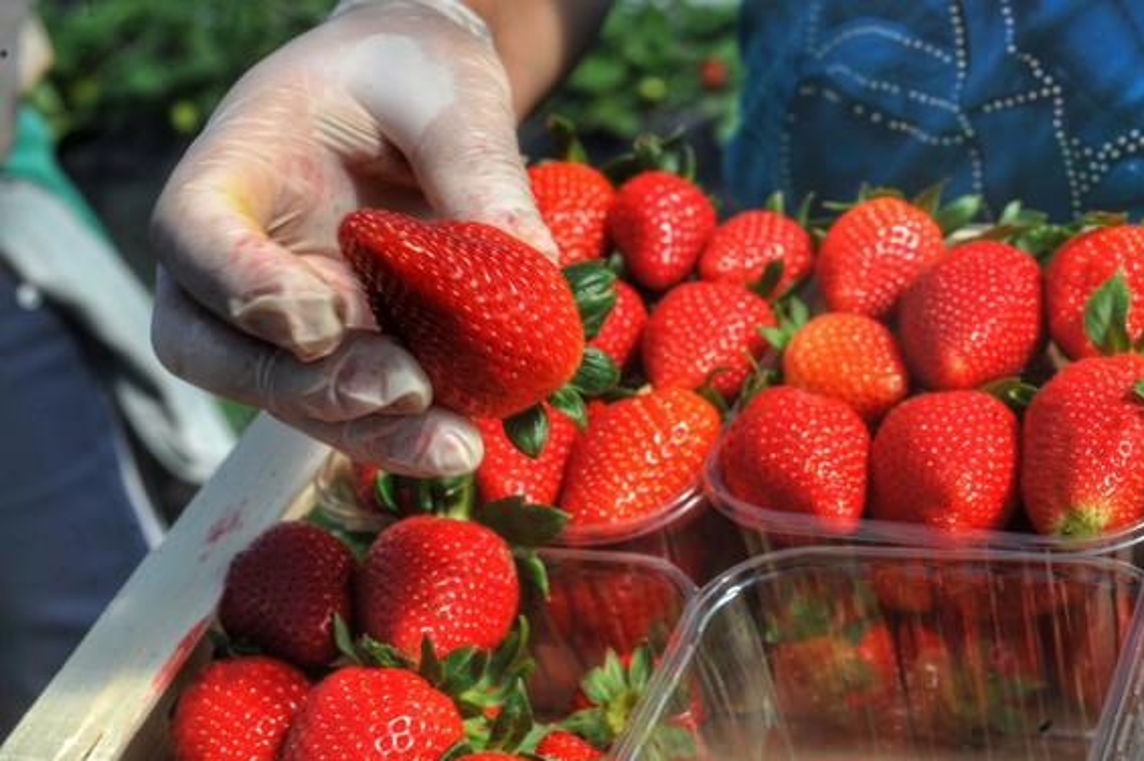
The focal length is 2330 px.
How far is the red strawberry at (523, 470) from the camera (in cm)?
57.5
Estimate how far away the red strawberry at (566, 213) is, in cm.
63.9
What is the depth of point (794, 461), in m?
0.553
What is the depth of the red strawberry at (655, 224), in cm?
63.1
